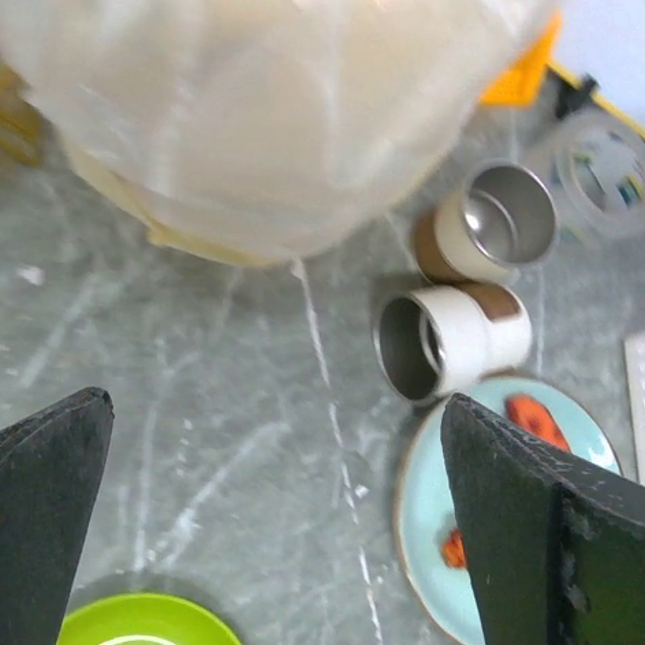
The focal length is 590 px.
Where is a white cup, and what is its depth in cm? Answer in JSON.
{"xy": [450, 331], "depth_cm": 37.0}
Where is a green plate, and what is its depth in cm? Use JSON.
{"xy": [140, 622], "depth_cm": 34.2}
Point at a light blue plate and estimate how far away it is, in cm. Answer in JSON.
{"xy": [425, 518], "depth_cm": 40.8}
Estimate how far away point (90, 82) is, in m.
0.23
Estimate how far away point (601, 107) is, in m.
0.53
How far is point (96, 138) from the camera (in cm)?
26.6
